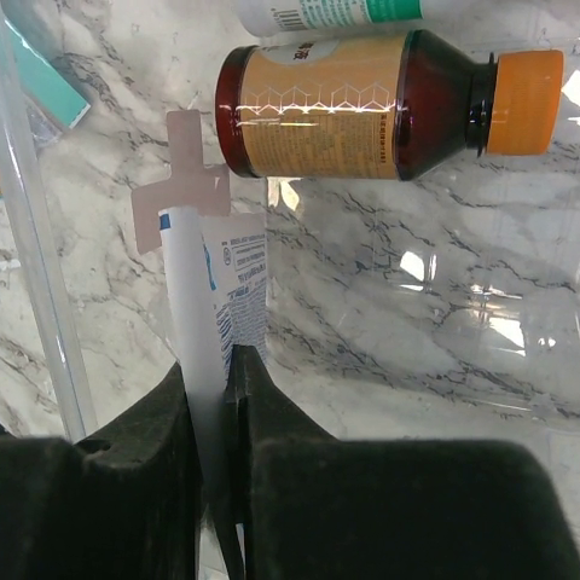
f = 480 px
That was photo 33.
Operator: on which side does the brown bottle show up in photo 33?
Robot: Right
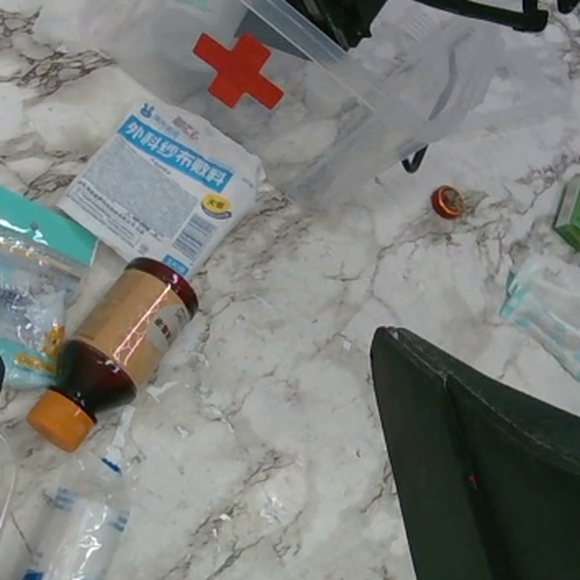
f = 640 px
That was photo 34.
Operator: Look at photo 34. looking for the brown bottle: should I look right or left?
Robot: Left
